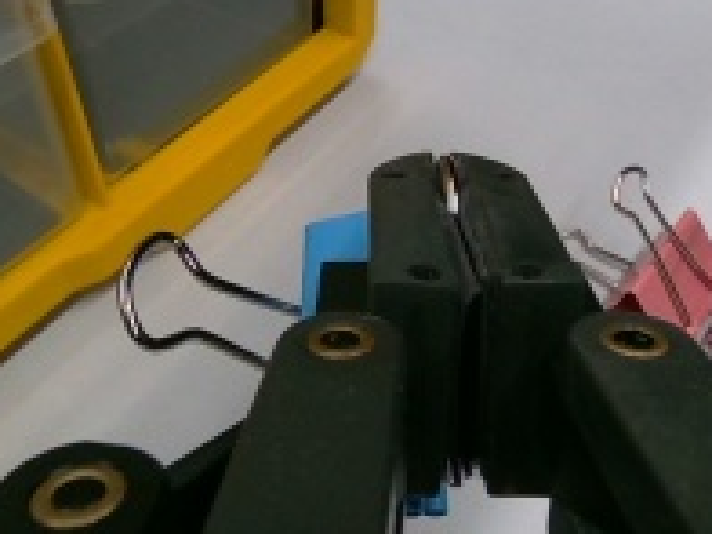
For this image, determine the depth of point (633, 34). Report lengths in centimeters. Roughly 35.8 centimeters
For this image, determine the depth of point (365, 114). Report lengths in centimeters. Roughly 31.5 centimeters
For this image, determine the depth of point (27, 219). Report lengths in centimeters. Roughly 22.6 centimeters
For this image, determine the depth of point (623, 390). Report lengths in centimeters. Roughly 6.9 centimeters
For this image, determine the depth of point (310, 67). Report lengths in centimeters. Roughly 29.6 centimeters
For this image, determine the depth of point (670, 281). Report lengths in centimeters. Roughly 23.2 centimeters
